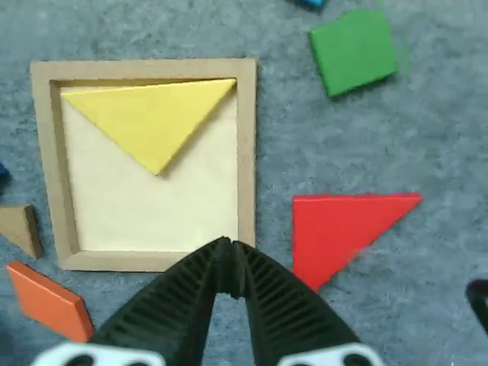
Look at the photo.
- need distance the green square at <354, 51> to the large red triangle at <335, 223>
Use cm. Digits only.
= 8.8
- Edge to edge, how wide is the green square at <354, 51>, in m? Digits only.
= 0.036
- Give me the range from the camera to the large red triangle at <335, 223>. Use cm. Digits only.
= 18.7
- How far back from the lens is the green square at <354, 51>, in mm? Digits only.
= 167
